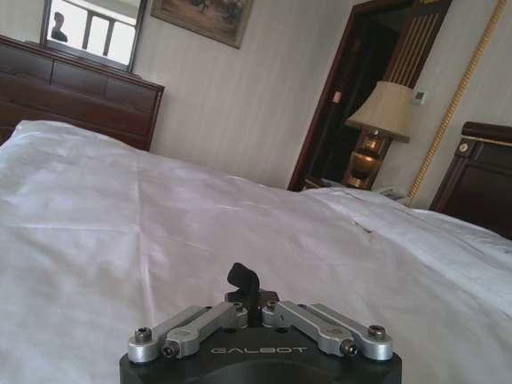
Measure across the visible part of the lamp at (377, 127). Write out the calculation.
Actual span ≈ 71.3 cm
Edge pixels: (373, 182), (381, 81)
Span in pixels = √((381 - 373)² + (182 - 81)²) = 101 px
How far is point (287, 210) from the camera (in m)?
1.070
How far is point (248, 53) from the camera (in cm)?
318.2
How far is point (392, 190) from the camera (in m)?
2.237
